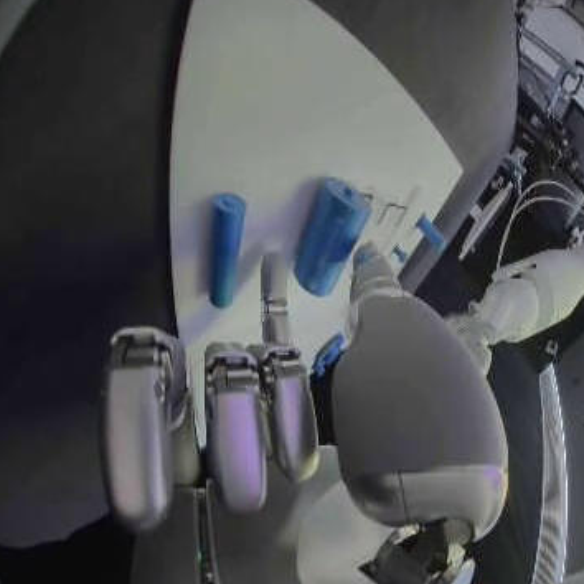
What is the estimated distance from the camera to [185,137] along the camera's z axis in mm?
76

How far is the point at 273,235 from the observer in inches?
5.44

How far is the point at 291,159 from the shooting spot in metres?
0.112

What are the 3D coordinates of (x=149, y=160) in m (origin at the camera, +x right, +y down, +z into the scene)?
(-0.058, -0.043, 0.075)

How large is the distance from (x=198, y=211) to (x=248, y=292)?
2.62 inches

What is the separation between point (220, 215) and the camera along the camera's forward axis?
0.303ft

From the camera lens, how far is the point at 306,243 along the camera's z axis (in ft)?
0.493

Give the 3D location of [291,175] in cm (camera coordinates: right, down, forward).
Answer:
(-0.1, -5.2, 11.9)

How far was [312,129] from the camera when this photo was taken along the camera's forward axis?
0.353 feet

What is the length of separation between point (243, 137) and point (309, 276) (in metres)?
0.087

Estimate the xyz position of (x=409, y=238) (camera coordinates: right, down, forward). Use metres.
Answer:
(0.167, -0.065, 0.287)

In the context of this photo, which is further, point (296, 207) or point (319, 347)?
point (319, 347)

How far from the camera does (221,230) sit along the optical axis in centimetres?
9.6

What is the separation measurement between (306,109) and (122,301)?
0.395 feet

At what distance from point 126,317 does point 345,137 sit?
0.495 ft

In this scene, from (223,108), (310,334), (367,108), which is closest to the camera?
(223,108)

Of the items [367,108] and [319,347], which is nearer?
[367,108]

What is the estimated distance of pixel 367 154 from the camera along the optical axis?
0.141 meters

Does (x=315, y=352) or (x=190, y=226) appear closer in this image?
(x=190, y=226)

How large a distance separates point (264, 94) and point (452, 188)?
34.9cm

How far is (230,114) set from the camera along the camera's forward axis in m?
0.081

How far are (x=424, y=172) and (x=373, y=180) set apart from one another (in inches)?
3.62

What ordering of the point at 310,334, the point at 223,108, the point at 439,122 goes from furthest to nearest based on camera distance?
the point at 310,334 > the point at 439,122 > the point at 223,108
